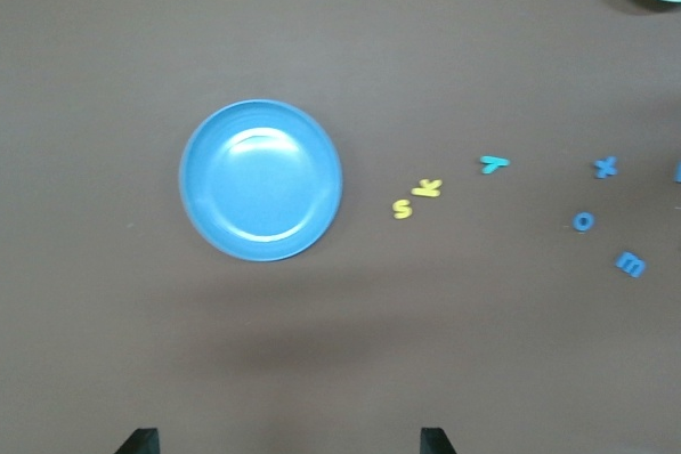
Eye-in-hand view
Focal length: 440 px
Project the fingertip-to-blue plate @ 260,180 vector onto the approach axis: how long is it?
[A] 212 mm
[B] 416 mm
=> B
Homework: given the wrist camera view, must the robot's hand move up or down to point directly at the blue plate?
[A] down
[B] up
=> B
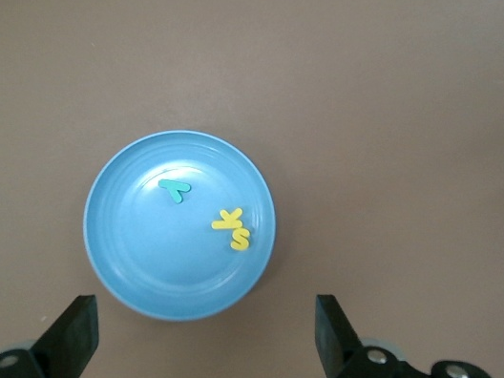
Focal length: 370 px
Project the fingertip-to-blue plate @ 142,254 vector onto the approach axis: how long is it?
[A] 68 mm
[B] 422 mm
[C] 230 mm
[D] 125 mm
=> C
